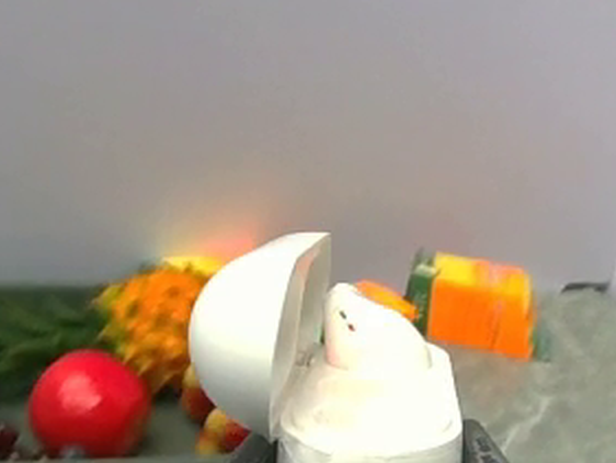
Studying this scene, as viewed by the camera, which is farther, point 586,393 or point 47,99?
point 586,393

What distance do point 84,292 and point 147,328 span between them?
97mm

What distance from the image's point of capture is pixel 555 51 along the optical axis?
3.015ft

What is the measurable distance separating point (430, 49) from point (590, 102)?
22.9 cm

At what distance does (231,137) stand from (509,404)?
35.5cm

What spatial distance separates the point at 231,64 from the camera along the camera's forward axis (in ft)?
2.573

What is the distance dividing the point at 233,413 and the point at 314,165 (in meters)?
0.756

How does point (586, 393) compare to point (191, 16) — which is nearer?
point (191, 16)

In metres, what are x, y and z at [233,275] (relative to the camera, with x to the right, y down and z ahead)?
(-0.009, 0.006, 0.111)

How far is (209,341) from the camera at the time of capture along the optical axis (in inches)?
4.22

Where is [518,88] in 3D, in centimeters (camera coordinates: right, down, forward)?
(22.6, -15.2, 92.0)

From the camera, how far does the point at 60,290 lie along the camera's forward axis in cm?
74.0

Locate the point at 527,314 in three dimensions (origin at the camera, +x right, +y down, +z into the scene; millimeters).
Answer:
(222, 84, 848)

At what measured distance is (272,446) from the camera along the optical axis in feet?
0.394

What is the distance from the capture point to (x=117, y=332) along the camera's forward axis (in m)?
0.674

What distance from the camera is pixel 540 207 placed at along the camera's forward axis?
100.0 centimetres

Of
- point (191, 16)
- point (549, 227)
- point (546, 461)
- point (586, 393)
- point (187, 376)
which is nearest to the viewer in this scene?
point (187, 376)

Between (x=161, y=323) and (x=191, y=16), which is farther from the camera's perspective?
(x=191, y=16)

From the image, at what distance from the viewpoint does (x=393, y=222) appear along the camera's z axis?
36.49 inches

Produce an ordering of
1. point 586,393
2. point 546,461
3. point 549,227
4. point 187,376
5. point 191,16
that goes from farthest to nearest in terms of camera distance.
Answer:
point 549,227, point 586,393, point 191,16, point 546,461, point 187,376

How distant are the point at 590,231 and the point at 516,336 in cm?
26.5

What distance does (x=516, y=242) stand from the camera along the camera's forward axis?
1010mm

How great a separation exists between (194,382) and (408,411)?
547mm
